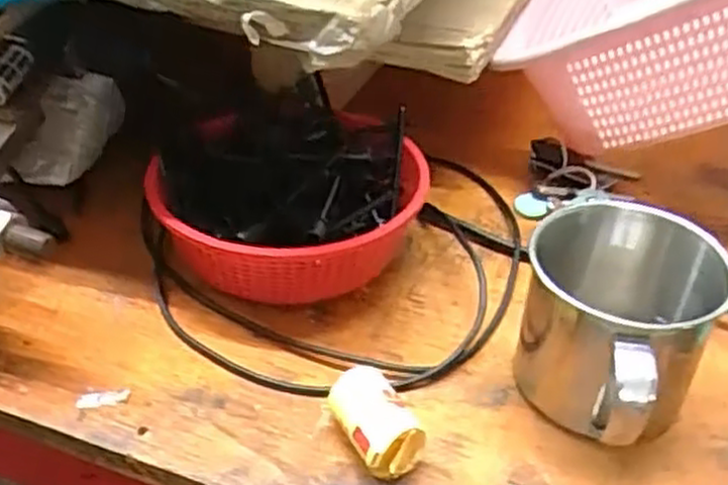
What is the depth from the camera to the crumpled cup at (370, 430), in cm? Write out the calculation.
Edge pixels: (343, 372), (411, 470)
Real span parallel to the image plane ~ 4.6 cm
Apparent span = sqrt((411 - 343)**2 + (470 - 372)**2) = 119 px
Focal length ~ 780 px
Depth = focal length * real span / apparent span = 780 * 4.6 / 119 = 30.2 cm
